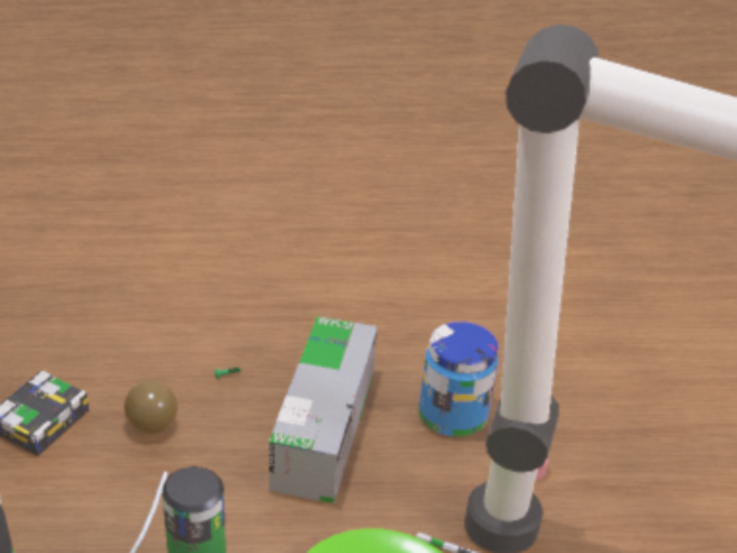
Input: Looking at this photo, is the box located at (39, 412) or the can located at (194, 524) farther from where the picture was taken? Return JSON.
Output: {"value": "box"}
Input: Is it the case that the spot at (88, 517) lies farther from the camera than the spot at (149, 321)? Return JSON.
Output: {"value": false}
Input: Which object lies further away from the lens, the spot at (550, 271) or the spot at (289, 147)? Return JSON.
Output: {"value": "spot at (289, 147)"}
